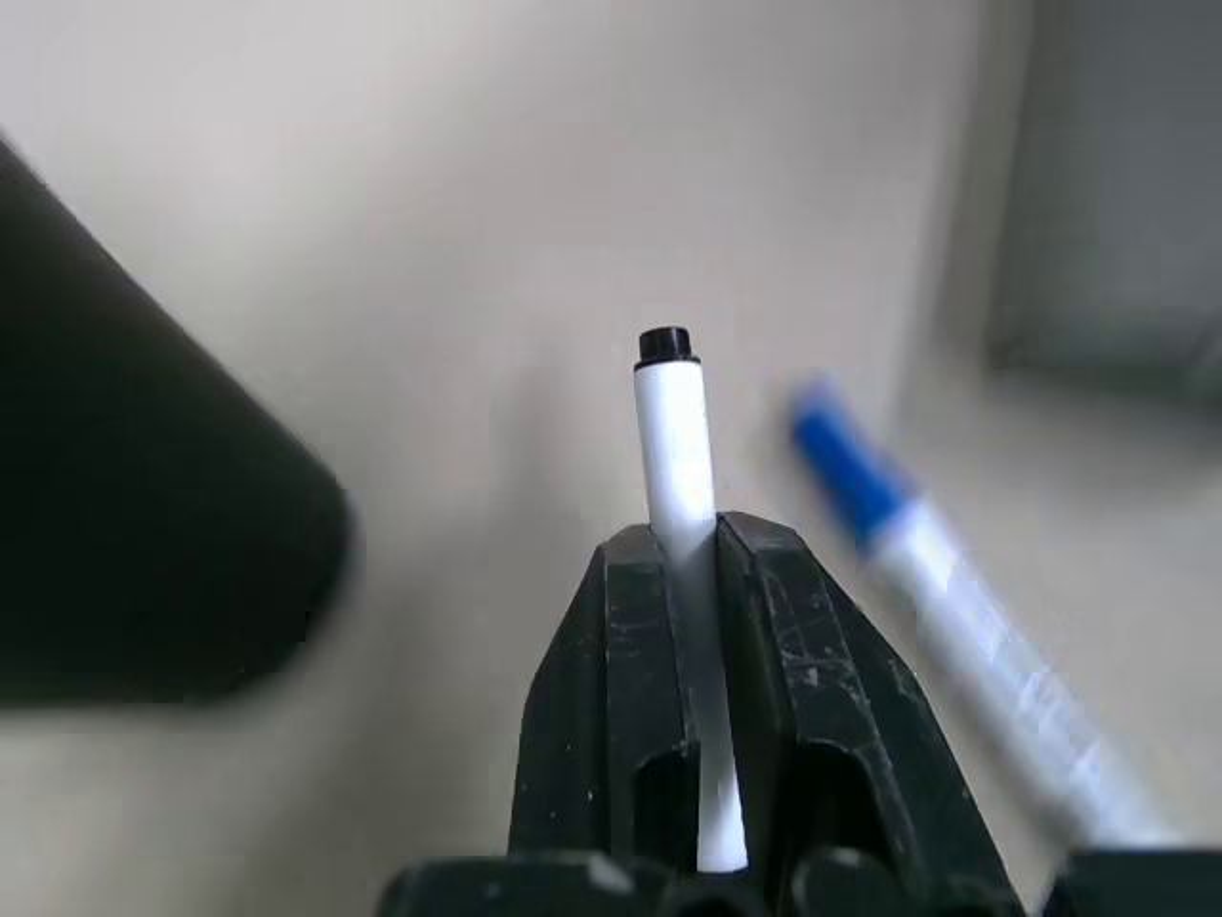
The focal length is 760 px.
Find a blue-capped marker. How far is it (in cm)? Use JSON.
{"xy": [1066, 765], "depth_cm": 12.4}
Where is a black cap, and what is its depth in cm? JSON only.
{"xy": [663, 344], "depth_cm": 9.9}
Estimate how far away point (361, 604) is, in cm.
14.4
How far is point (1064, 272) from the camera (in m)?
0.144
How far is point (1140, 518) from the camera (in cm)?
13.5
